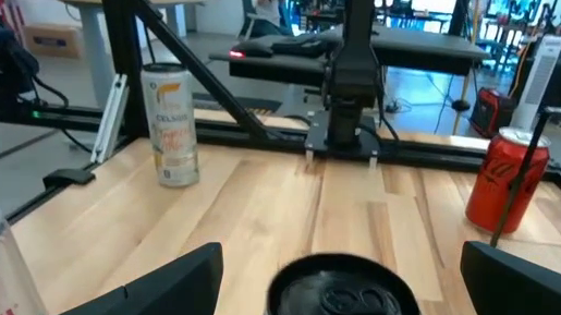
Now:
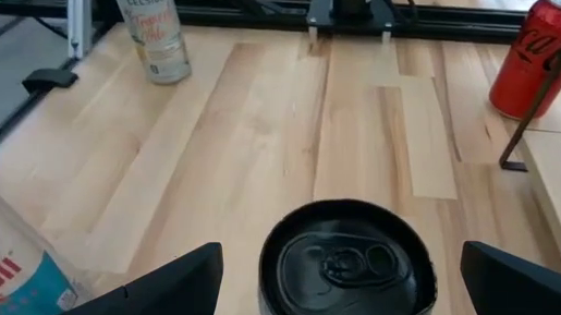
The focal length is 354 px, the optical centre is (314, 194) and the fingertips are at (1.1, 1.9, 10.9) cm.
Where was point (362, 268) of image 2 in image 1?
[357, 303]
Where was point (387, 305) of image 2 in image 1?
out of view
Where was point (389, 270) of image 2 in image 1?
[381, 306]
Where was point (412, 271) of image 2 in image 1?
[400, 311]
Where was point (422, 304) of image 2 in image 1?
out of view
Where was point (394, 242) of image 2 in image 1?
[385, 289]
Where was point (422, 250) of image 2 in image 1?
[408, 293]
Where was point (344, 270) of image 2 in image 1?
[341, 304]
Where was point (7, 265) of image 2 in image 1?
out of view
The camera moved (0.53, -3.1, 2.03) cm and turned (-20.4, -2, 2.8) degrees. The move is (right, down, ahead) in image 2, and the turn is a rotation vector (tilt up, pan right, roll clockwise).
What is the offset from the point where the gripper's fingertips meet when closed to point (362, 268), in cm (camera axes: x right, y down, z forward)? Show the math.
Same point in image 1: (357, 303)
Lens distortion: small
Corrected for the turn = (357, 303) rotated by (20.4, 2, -2.8) degrees = (370, 171)
Parallax in y = 171 - 268 = -97 px
Pixels from centre = 171 - 194 = -23 px
Depth = (focal length * move down - pixels from centre * move ahead) / parallax = (354 * (-3.1) - (-23) * 2.03) / (-97) = (-1097.4 - (-46.69)) / (-97) = -1050.71 / (-97) = 10.8 cm
Right of the camera = (x - centre x) * depth / focal length = (362 - 314) * 10.8 / 354 = 1.5 cm
Down from the camera = (y - centre y) * depth / focal length = (268 - 194) * 10.8 / 354 = 2.3 cm
Offset = (right, down, depth) - fingertips = (1.5, 2.3, 10.8) - (1.1, 1.9, 10.9) = (0.4, 0.4, -0.1) cm
Would closing now pinch that exact spot? yes
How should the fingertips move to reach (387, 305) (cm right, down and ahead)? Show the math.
Same point in image 1: out of view, so can't triangulate
Depth ~ 10.3 cm
Right of the camera = (x - centre x) * depth / focal length = (387 - 314) * 10.3 / 354 = 2.1 cm
Down from the camera = (y - centre y) * depth / focal length = (305 - 194) * 10.3 / 354 = 3.2 cm
Offset = (right, down, depth) - fingertips = (2.1, 3.2, 10.3) - (1.1, 1.9, 10.9) = (1.0, 1.3, -0.6) cm
Would closing now pinch that exact spot? maybe
